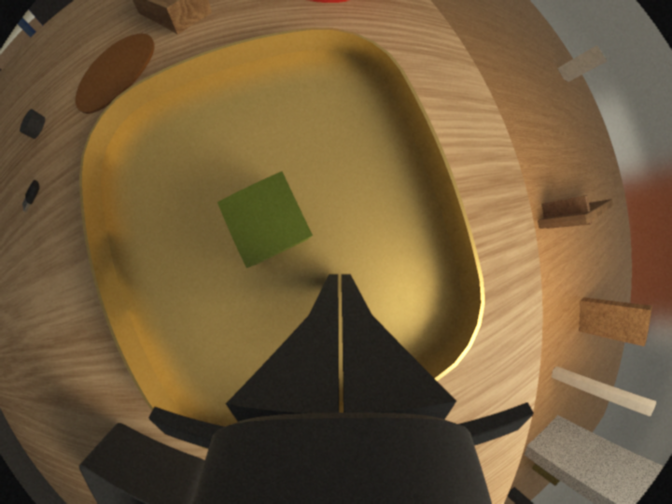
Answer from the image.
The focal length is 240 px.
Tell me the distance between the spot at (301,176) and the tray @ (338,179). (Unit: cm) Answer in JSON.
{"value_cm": 2.3}
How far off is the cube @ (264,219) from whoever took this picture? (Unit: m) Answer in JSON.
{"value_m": 0.107}
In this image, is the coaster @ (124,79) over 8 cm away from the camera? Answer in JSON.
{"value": true}
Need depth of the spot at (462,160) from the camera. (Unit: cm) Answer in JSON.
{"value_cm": 17.0}
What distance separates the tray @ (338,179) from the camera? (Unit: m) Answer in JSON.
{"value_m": 0.148}
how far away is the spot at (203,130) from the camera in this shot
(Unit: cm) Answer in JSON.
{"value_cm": 13.1}
